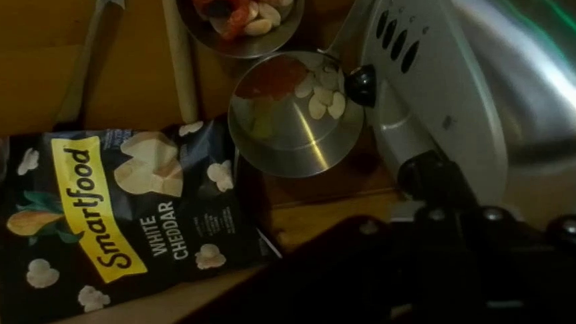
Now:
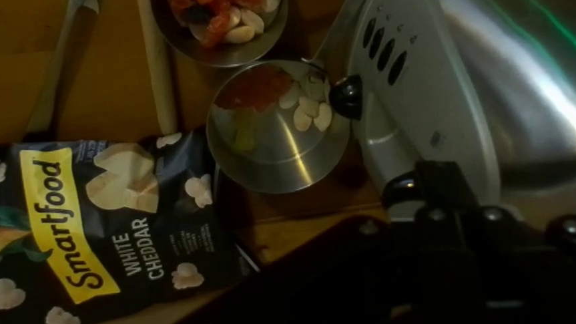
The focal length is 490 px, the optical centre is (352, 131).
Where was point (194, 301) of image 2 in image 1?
[215, 282]
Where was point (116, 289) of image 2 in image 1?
[143, 269]
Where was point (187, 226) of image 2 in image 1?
[209, 210]
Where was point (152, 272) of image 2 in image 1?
[177, 252]
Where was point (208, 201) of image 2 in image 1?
[229, 185]
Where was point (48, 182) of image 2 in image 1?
[78, 169]
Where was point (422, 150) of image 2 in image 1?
[434, 133]
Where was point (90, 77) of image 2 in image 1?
[116, 69]
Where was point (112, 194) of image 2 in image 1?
[139, 179]
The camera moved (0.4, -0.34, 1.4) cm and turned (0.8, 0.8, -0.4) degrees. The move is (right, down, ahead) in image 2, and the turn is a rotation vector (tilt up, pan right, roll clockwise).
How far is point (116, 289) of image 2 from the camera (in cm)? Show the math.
Same point in image 1: (143, 269)
Lens distortion: small
With the camera's turn undone = (143, 269) rotated by (-0.8, -0.8, 0.4) degrees = (133, 276)
Parallax in x = 133 − 116 = 17 px
Pixels from centre = 133 − 352 = -219 px
Depth = (focal length × move right − pixels from centre × move ahead) ÷ parallax = (490 × 0.4 − (-219) × 1.4) ÷ 17 = (196 − (-306.6)) ÷ 17 = 502.6 ÷ 17 = 29.6 cm
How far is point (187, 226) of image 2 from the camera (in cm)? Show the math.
Same point in image 1: (209, 210)
Lens distortion: small
With the camera's turn undone = (209, 210) rotated by (-0.8, -0.8, 0.4) degrees = (201, 216)
Parallax in x = 201 − 187 = 14 px
Pixels from centre = 201 − 352 = -151 px
Depth = (focal length × move right − pixels from centre × move ahead) ÷ parallax = (490 × 0.4 − (-151) × 1.4) ÷ 14 = (196 − (-211.4)) ÷ 14 = 407.4 ÷ 14 = 29.1 cm
